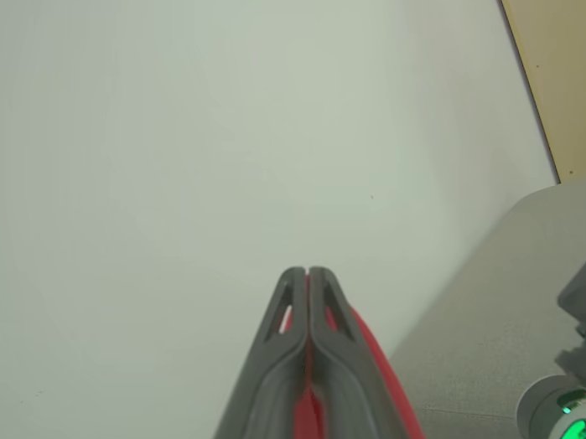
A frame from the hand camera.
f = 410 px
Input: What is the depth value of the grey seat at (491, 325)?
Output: 66.5 centimetres from the camera.
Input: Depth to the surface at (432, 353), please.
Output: Estimated at 68.3 centimetres.
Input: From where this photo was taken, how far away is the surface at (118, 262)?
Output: About 49.3 centimetres from the camera.
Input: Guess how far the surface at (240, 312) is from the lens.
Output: Close to 57.9 centimetres.
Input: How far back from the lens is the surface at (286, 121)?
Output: It's about 68.8 centimetres away.
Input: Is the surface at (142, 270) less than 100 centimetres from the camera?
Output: Yes
